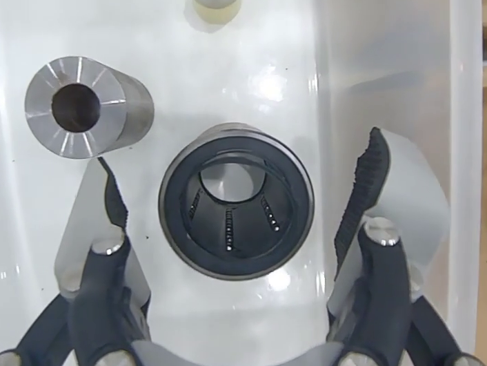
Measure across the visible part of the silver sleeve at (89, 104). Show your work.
Real span ≈ 3.7 cm
Edges: (67, 157), (106, 66)
Span in pixels = √((106 − 67)² + (157 − 66)²) = 99 px
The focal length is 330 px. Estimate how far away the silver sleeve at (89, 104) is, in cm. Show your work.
Depth = focal length × real span / span in pixels = 330 × 3.7 / 99 = 12.3 cm
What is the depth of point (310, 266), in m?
0.186
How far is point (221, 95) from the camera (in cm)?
17.3
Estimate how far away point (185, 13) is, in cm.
16.8
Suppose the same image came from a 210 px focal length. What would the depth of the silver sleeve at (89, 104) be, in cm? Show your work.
Depth = focal length × real span / span in pixels = 210 × 3.7 / 99 = 7.8 cm
